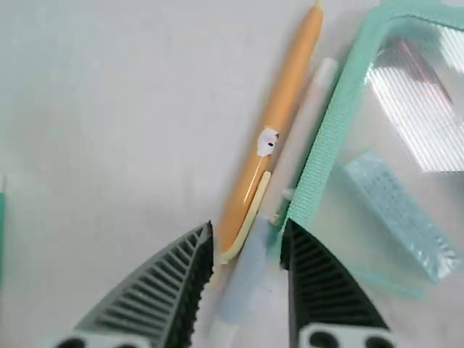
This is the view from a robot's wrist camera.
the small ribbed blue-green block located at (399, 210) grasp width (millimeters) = 18
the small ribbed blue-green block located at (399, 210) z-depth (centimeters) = 16
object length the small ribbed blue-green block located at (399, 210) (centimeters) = 7
